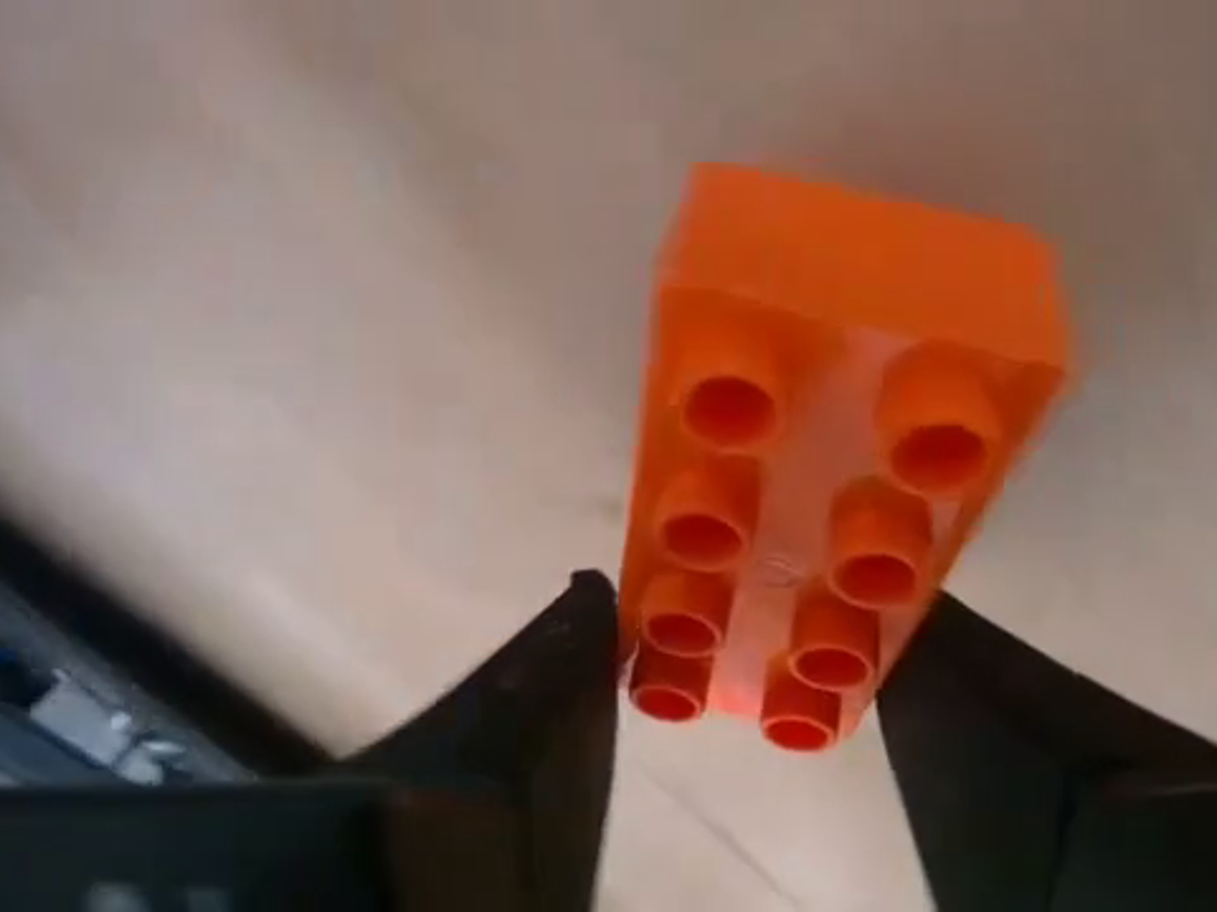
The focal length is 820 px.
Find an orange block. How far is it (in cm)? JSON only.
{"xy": [858, 368], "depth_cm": 6.1}
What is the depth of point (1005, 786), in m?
0.07
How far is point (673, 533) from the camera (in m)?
0.07
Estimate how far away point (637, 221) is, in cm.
10.2
